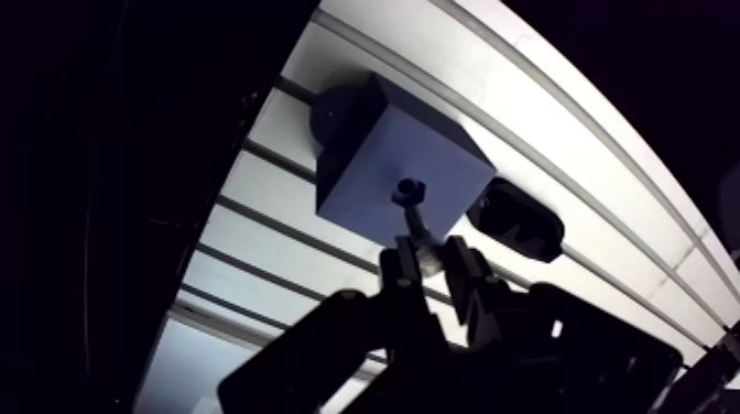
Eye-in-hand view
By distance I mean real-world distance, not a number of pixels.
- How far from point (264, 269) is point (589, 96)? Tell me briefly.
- 29.4 centimeters
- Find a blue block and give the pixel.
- (376, 154)
